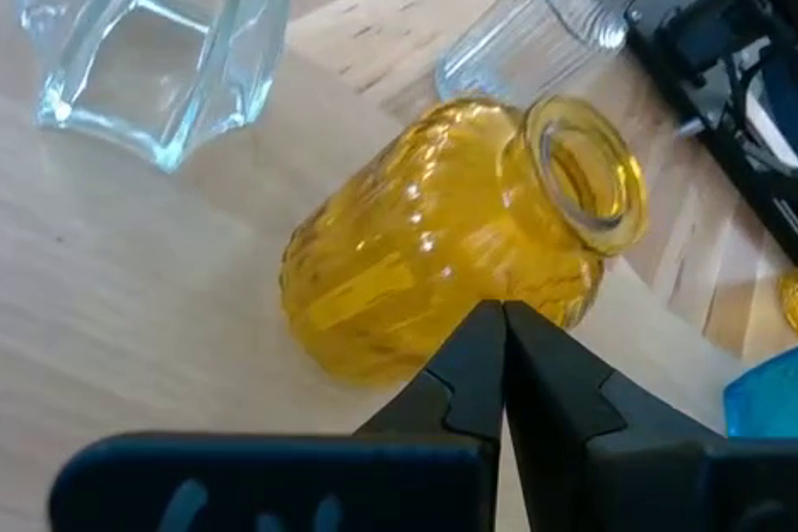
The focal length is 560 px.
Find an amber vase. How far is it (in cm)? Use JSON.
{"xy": [491, 207], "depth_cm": 11.7}
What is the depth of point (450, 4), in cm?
34.8
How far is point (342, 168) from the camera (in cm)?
19.5
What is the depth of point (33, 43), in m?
0.148
